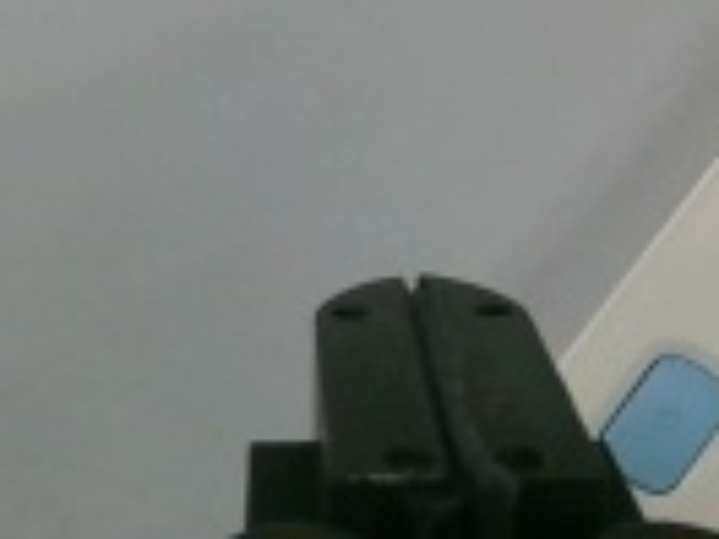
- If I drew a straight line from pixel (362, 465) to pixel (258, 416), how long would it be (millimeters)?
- My estimate is 106 millimeters.
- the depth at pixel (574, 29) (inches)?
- Pixel (574, 29) sits about 8.5 inches away.
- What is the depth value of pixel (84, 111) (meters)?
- Around 0.212 meters.
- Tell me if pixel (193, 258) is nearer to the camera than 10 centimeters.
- No
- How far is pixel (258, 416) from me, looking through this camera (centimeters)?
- Pixel (258, 416) sits about 18.8 centimeters away.
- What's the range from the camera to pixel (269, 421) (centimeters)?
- Roughly 18.8 centimeters.
